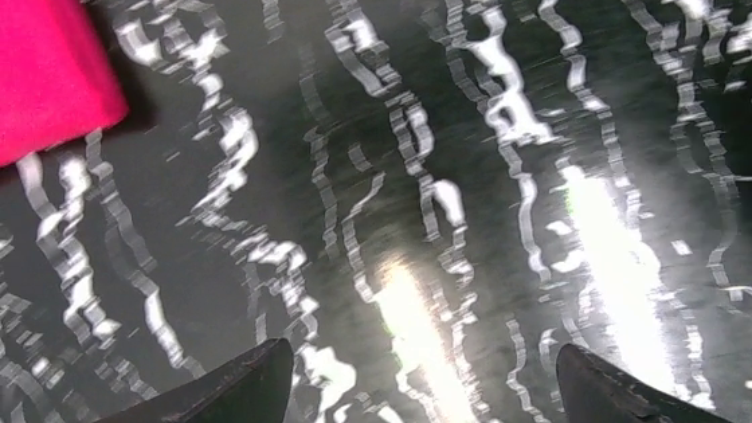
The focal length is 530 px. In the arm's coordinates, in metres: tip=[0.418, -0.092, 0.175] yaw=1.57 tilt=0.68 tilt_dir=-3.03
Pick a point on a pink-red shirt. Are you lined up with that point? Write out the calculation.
Pink-red shirt: pixel (47, 55)
Going straight down, the gripper lands at: (452, 269)
Offset right in the image ~ -0.212 m
Offset up in the image ~ 0.113 m
Image right, in the arm's axes = (cos(yaw), sin(yaw)) = (cos(1.57), sin(1.57)) = (0.001, 1.000)
Image up, in the arm's axes = (-sin(yaw), cos(yaw)) = (-1.000, 0.001)
Move = offset right * image right + offset up * image up = -0.212 * (0.001, 1.000) + 0.113 * (-1.000, 0.001) = (-0.113, -0.212) m
Goal = tip + move = (0.418, -0.092) + (-0.113, -0.212) = (0.305, -0.304) m
Length of the move = sqrt((-0.113)**2 + (-0.212)**2) = 0.240 m
Lined up (within 0.02 m)? 0.240 >= 0.02, so no
